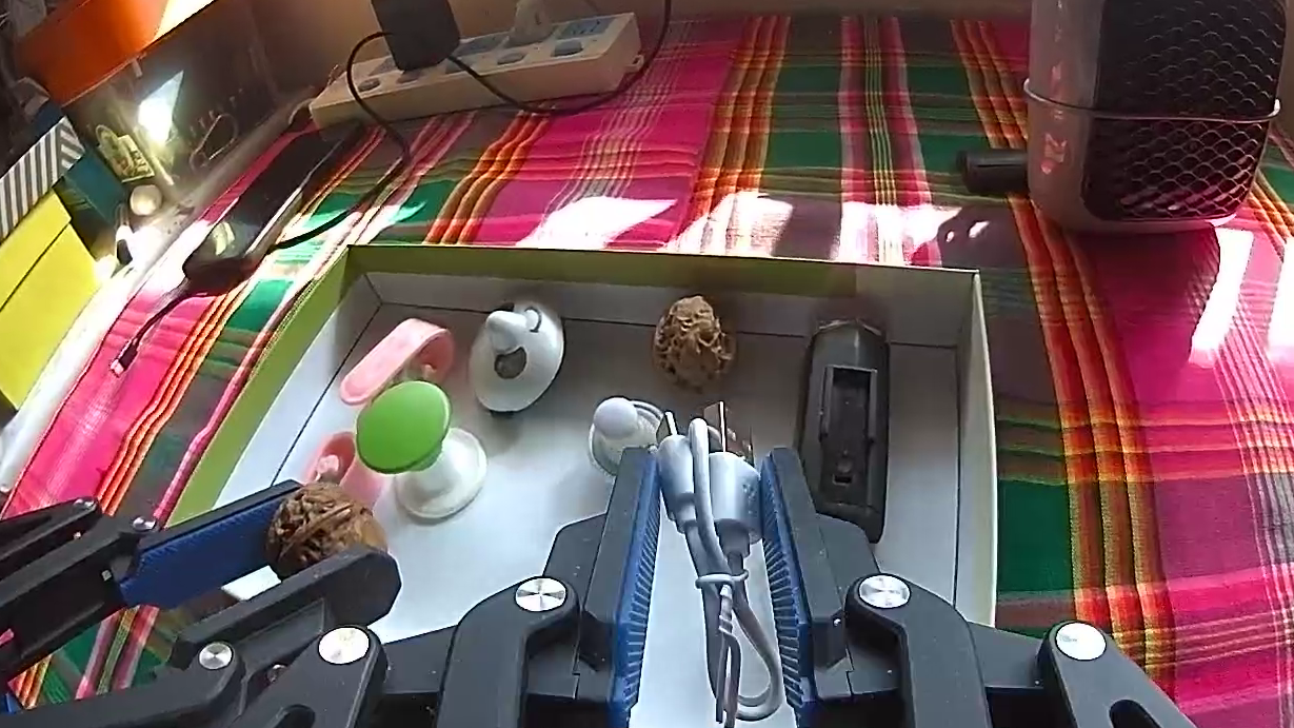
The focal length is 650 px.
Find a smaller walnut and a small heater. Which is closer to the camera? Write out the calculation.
Smaller walnut: pixel (692, 343), depth ≈ 18.8 cm
Small heater: pixel (1159, 15), depth ≈ 16.1 cm
Comparison: 16.1 < 18.8
Closer: small heater
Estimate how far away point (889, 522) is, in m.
0.167
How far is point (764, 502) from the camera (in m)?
0.111
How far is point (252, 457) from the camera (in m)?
0.191
